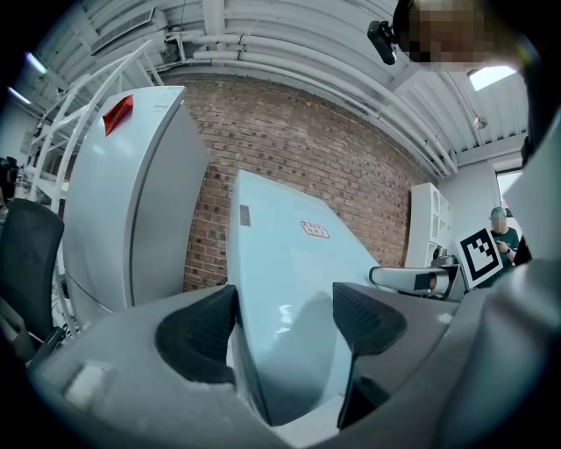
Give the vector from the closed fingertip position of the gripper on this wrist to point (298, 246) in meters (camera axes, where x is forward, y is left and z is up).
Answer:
(0.009, -0.007, 0.030)

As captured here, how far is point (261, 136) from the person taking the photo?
3.040 ft

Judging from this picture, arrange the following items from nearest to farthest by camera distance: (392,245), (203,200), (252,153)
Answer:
1. (203,200)
2. (252,153)
3. (392,245)

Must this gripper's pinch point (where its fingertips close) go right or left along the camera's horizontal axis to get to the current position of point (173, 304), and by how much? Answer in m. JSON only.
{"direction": "left", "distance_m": 0.059}

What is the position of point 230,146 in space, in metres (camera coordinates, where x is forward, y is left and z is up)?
(0.879, 0.379, 0.558)

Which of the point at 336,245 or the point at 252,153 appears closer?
the point at 336,245

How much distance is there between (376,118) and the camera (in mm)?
1083

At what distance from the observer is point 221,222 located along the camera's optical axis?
33.78 inches

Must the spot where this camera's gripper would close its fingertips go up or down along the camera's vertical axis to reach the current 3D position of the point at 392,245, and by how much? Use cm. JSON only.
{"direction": "down", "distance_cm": 21.5}

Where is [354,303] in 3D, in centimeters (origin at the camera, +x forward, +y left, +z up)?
(6.2, -4.1, -4.7)

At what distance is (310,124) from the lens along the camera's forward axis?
3.334 ft

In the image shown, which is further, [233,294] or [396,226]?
[396,226]

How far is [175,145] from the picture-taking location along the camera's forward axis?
0.40 metres

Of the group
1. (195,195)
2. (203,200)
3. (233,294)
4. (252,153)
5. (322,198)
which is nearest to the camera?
(233,294)

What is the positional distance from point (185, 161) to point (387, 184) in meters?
1.73

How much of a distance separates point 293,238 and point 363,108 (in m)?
1.73

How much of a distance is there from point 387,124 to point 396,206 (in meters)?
0.97

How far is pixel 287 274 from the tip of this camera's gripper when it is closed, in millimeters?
18

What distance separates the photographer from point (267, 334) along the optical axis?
62 millimetres

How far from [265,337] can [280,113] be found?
1.35m

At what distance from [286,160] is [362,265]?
975 millimetres

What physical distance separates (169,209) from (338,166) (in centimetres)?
122.9

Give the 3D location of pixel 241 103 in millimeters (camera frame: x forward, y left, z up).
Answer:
(897, 348, 1021)

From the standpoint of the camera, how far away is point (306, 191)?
98.5cm

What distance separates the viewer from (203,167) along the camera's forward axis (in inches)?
29.29

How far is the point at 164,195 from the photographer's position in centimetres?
43.1

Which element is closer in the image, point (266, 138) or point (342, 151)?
point (266, 138)
